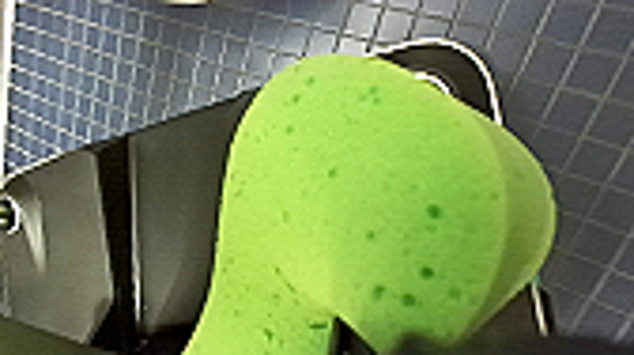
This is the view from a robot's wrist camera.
Q1. Who is nearer to the camera, pixel (443, 47) or pixel (137, 266)?
Options: pixel (137, 266) | pixel (443, 47)
A1. pixel (443, 47)

Q2. Estimate how far pixel (54, 73) lies from pixel (198, 251) in the physical scene.
Options: 74.1 centimetres | 37.4 centimetres | 146.8 centimetres | 18.9 centimetres
A2. 74.1 centimetres

Q3. Report the depth value at pixel (54, 73).
Options: 80.6 centimetres | 48.0 centimetres
A3. 80.6 centimetres

